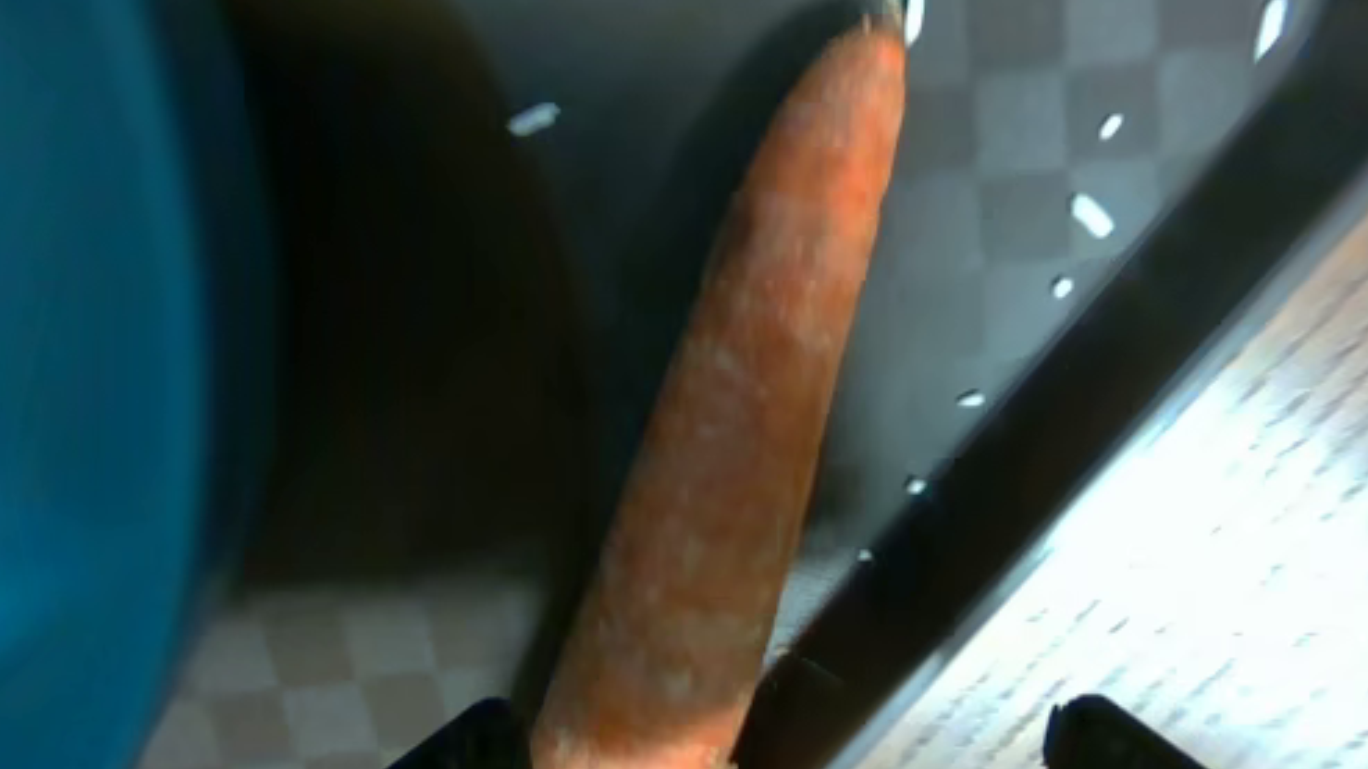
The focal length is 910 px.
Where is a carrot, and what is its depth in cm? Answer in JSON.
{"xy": [661, 656], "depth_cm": 11.0}
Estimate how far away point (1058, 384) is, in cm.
12.5
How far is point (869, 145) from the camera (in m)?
0.104
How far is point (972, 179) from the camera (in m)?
0.120
